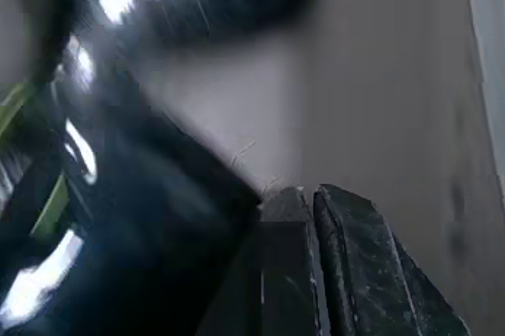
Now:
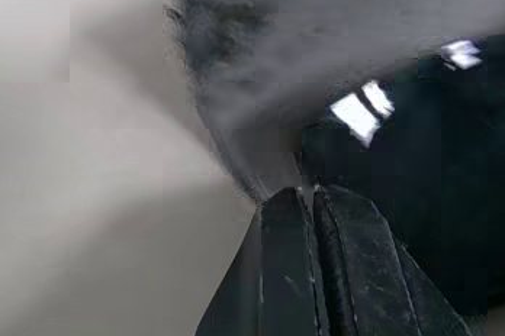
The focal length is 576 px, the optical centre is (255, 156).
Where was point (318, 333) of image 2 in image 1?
on the gripper
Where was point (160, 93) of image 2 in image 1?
out of view
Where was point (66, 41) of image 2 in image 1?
out of view
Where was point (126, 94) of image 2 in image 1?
out of view
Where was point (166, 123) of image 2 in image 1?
out of view
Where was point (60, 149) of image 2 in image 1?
out of view
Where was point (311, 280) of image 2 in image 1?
on the gripper
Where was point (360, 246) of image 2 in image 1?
on the gripper
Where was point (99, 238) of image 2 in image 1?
out of view
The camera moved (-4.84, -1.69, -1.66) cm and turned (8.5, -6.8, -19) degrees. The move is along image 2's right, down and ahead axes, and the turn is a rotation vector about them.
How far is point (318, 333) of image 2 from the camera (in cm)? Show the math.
Match in image 1: it moves with the camera, so can't triangulate
Depth by eye ≈ 6.3 cm
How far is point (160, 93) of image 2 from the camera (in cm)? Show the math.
Match in image 1: out of view, so can't triangulate
Depth by eye ≈ 12.3 cm
